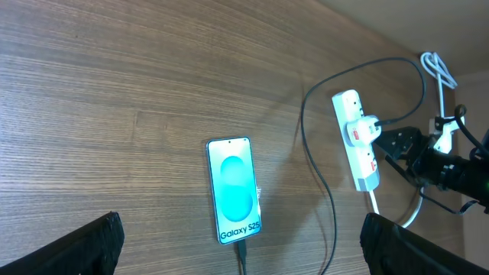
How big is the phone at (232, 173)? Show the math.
Real size ≈ 14.6 cm
Opposite edges: (228, 138), (240, 238)
Size in pixels = √((240 − 228)² + (238 − 138)²) = 101 px
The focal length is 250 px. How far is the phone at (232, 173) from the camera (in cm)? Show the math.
Distance from the camera = focal length × real size / size in pixels = 250 × 14.6 / 101 = 36.1 cm
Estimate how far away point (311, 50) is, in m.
0.482
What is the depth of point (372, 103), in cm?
56.9
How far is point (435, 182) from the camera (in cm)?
42.9
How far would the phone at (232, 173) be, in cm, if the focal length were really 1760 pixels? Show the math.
Distance from the camera = focal length × real size / size in pixels = 1760 × 14.6 / 101 = 254.4 cm
